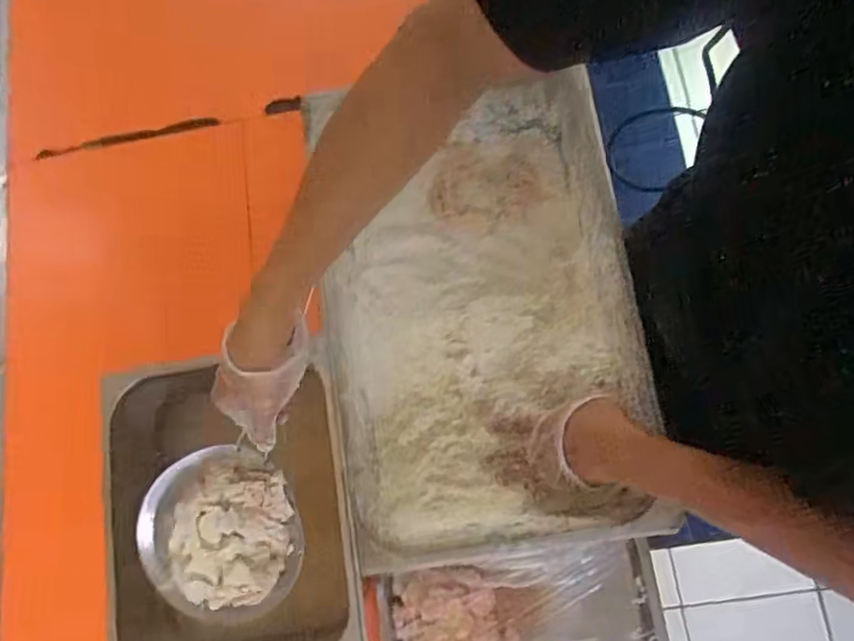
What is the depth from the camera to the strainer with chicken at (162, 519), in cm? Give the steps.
Edge pixels: (163, 471), (275, 607)
Physical size across the view ≈ 17.8 cm
Apparent size = √((275 − 163)² + (607 − 471)²) = 176 px
Focal length ≈ 620 px
Distance from the camera = focal length × physical size ÷ apparent size = 620 × 17.8 ÷ 176 = 62.7 cm
